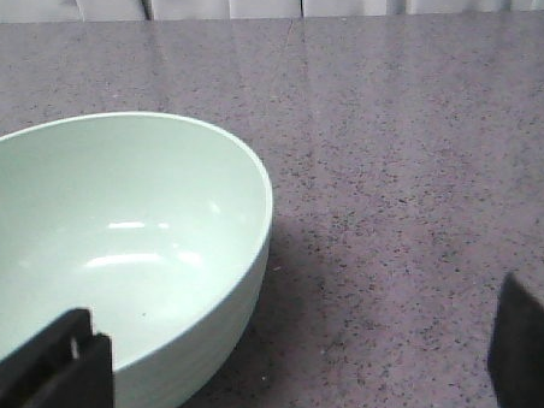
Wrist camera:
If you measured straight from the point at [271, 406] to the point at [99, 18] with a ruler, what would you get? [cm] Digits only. 61
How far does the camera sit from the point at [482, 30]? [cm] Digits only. 65
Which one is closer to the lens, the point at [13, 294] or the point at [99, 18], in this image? point at [13, 294]
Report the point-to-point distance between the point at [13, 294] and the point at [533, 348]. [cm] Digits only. 32
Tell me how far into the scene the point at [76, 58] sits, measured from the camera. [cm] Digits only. 68
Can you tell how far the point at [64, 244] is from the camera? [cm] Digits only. 37
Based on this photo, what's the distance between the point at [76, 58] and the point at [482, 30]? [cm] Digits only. 46
